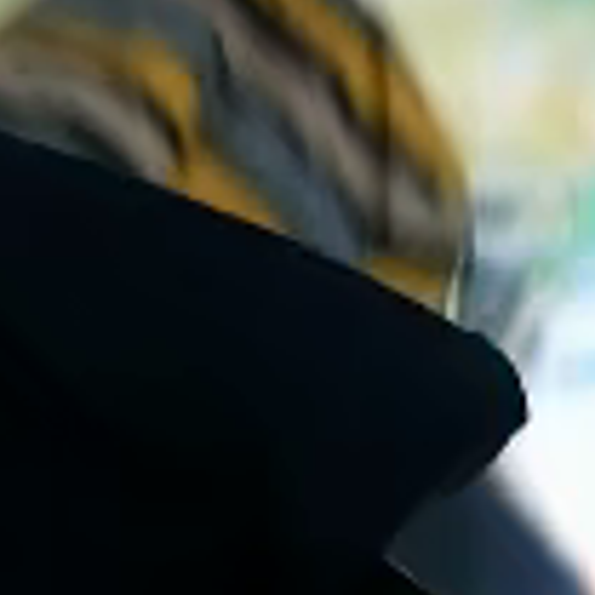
Is it more than 100 cm from the camera to the spot at <569, 77>? (yes/no) Answer: No
From where this photo was taken, how far away is the spot at <557, 65>? I need it in centimetres. Leave out the unit. Answer: 52.4
Tell me the distance from the camera to the spot at <580, 123>. I need it in centimetres. Leave out the unit. Answer: 51.7
i need the depth for the spot at <483, 42>
I need it in centimetres. Leave out the unit. Answer: 53.5
How far do you reckon the spot at <580, 123> is from the spot at <586, 100>? I need it in centimetres. Leave out the unit. Answer: 0.9
Check whether the distance from the camera to the spot at <586, 100> is below 40 cm. (yes/no) Answer: No
